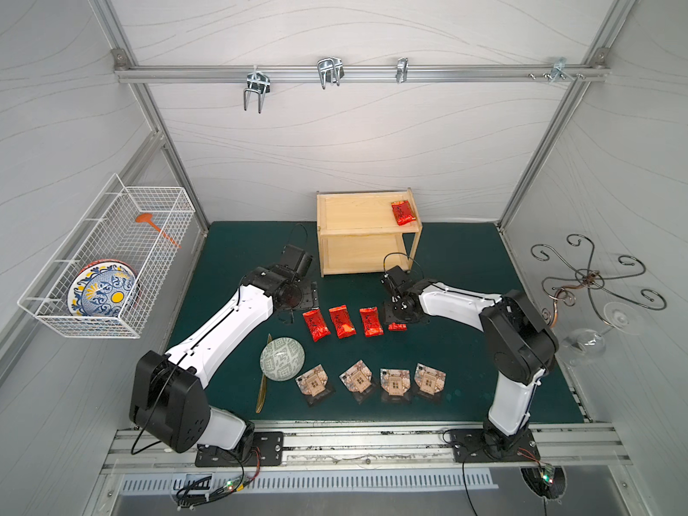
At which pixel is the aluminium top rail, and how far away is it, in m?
(349, 73), 0.800 m
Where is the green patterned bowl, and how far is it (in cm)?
(281, 359), 88.3 cm
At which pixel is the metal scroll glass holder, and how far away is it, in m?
(578, 253), 0.729 m
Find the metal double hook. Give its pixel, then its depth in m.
(257, 81), 0.796 m
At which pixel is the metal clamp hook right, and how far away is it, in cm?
(559, 71), 78.0 cm
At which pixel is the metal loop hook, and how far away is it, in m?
(332, 67), 0.778 m
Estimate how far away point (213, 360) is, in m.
0.461
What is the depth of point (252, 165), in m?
1.069
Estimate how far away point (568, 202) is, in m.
0.919
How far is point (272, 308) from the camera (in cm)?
57.2
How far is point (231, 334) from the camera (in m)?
0.488
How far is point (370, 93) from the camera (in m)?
0.890
